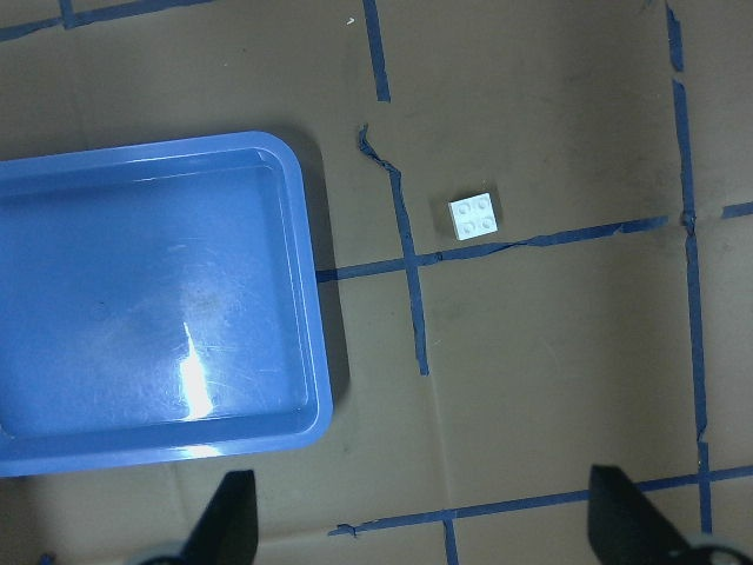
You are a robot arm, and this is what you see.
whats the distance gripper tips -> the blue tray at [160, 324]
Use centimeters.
About 38.0 centimeters

